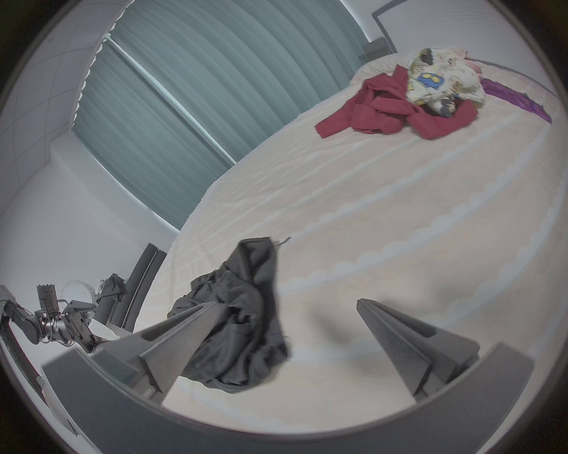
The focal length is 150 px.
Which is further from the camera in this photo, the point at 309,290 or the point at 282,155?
the point at 282,155

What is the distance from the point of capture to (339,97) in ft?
2.31

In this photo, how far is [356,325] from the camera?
0.367 feet

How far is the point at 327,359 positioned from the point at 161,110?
2.08 metres

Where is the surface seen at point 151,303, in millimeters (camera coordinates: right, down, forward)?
(-596, 344, 507)

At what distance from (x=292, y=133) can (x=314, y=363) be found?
2.784ft

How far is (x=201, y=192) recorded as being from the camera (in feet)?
6.02

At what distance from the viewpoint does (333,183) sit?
24.9 centimetres

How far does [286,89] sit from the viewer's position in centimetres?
107.7

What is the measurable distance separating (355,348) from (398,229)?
0.401 feet

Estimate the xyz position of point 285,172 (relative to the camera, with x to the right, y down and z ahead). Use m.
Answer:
(0.003, -0.152, 0.413)

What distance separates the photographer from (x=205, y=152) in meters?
1.47

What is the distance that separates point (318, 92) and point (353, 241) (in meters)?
1.57

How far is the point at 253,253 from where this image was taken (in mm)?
225

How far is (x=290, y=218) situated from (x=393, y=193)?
16.5cm

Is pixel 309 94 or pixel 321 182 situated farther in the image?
pixel 309 94

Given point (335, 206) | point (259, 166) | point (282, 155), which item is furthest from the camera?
point (259, 166)

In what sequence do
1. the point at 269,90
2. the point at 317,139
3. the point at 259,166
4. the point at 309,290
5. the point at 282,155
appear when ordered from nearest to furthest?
the point at 309,290
the point at 317,139
the point at 282,155
the point at 259,166
the point at 269,90

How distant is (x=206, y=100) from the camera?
1.08 meters

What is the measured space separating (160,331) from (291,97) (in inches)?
64.50

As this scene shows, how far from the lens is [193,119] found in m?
1.19

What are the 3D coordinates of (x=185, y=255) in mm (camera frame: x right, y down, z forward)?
(-388, 111, 537)

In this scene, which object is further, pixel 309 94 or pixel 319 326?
pixel 309 94
